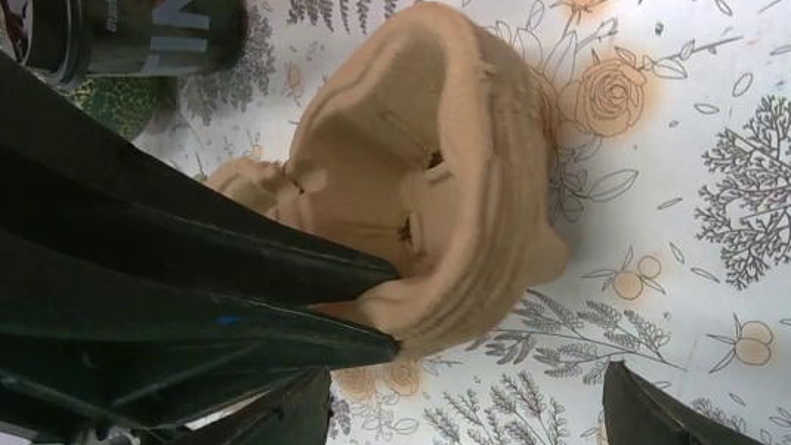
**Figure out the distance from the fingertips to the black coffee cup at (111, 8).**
26.7 cm

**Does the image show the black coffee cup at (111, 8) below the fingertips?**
no

